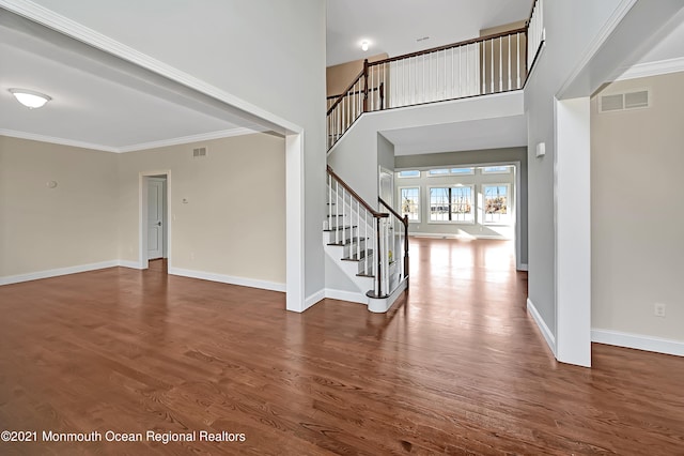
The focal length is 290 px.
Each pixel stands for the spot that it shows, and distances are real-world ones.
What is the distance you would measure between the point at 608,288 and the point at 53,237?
9.06 m

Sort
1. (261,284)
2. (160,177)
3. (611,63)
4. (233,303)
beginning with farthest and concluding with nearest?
(160,177), (261,284), (233,303), (611,63)

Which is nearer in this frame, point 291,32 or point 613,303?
point 613,303

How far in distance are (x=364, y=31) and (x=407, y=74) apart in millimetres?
1699

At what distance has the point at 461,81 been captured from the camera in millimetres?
4777

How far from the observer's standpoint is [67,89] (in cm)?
348

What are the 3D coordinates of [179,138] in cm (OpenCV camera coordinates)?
(-332, -182, 592)

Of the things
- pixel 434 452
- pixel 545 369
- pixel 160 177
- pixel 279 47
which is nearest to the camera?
pixel 434 452

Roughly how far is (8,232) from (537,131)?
8.66 m

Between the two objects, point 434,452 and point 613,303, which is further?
point 613,303

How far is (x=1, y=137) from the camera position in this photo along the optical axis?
17.2 ft

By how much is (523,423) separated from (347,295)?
2.73 meters

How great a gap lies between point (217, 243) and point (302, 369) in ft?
12.6

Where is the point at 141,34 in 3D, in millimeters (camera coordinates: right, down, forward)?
(-1363, -1312, 1976)

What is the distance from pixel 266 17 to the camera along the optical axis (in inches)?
125

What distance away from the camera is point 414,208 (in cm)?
1356

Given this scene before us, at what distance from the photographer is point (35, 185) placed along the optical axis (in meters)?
5.66

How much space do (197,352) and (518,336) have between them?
3.32 m

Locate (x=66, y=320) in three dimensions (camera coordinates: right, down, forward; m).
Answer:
(-3.41, 1.14, 3.60)

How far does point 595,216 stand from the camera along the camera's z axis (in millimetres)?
2924

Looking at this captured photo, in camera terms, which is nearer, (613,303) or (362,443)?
(362,443)

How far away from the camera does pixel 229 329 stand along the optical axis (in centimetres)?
338

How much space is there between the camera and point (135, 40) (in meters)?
1.94
